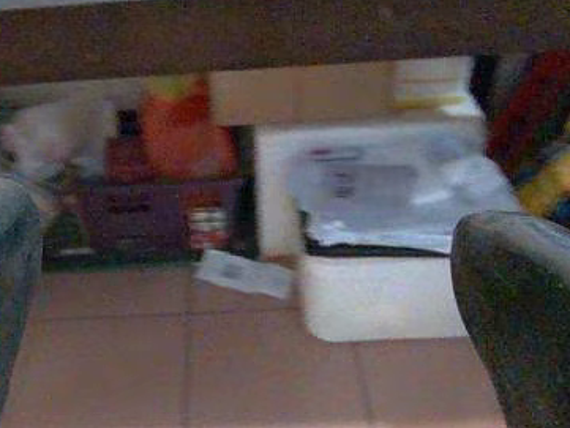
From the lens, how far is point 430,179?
1.016m

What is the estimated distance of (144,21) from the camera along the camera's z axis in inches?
19.12

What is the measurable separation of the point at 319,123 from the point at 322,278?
27.2 cm

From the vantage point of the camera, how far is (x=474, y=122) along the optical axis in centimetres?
113.5

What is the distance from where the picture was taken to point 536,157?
3.635 feet

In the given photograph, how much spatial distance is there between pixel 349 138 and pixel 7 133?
59.2 centimetres

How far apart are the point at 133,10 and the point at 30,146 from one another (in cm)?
70.1

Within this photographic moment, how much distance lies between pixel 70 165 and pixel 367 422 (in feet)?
2.240

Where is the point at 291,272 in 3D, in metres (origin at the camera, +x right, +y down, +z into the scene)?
(0.008, 0.109, 1.230)

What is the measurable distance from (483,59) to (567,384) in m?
1.284

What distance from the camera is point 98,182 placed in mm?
1157

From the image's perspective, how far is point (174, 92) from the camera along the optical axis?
110.1 cm

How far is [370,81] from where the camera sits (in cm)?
108.4

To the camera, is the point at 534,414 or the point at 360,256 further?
the point at 360,256

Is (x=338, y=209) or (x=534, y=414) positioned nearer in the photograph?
(x=534, y=414)

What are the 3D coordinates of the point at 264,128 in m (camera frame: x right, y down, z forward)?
(-0.038, -0.147, 1.106)

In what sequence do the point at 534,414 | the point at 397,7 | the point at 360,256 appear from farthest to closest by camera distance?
the point at 360,256, the point at 397,7, the point at 534,414

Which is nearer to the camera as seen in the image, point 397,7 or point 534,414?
point 534,414

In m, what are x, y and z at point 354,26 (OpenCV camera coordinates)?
(0.054, -0.151, 0.518)

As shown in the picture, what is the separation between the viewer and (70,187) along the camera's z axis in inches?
44.97

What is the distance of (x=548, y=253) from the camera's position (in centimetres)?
8.5

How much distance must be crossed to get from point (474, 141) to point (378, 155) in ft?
0.595

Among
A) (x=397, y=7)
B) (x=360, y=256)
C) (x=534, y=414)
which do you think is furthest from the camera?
(x=360, y=256)
